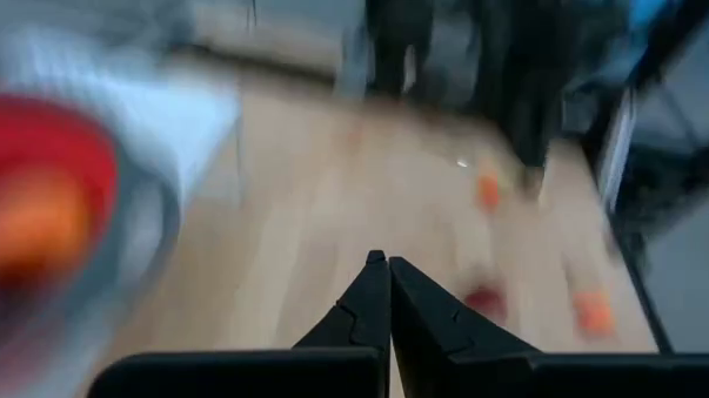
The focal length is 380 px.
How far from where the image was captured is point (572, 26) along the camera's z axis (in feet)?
0.926

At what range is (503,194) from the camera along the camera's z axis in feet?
1.764

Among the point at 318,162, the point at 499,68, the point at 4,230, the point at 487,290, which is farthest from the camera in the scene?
the point at 318,162

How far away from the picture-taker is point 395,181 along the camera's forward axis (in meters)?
0.517

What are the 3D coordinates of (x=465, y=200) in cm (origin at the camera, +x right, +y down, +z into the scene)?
(14.9, 0.2, 51.7)

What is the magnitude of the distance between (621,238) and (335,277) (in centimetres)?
40.1

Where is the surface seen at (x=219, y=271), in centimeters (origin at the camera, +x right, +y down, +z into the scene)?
(-13.9, 7.5, 38.8)

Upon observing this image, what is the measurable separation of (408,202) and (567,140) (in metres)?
0.348

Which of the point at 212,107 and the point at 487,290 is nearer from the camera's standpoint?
the point at 212,107

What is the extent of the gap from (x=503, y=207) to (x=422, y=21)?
29.9 cm

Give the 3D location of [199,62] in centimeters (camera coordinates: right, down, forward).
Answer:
(-24.8, -21.8, 60.4)

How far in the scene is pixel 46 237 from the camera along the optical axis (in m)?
0.156

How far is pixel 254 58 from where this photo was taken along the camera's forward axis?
628 millimetres

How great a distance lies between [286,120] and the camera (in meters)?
0.555

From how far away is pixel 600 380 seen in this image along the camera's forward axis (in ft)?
0.117

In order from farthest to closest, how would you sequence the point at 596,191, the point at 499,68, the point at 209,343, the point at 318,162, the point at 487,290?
the point at 596,191
the point at 318,162
the point at 487,290
the point at 209,343
the point at 499,68

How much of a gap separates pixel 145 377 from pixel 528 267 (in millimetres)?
492

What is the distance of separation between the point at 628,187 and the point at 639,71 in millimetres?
234

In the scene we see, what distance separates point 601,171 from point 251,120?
21.13 inches

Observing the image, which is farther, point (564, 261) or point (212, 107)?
point (564, 261)

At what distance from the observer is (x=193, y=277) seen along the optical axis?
37.9 cm

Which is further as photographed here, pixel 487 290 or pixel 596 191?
pixel 596 191

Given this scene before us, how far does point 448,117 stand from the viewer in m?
0.629
